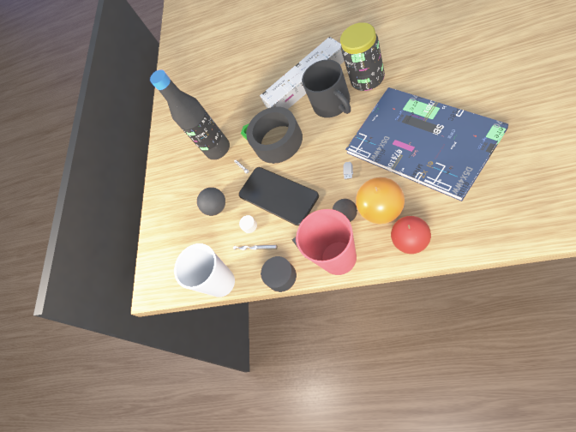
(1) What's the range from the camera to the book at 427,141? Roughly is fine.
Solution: about 77 cm
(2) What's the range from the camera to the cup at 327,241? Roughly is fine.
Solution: about 75 cm
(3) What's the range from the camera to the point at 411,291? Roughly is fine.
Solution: about 156 cm
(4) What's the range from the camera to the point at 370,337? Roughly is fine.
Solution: about 154 cm
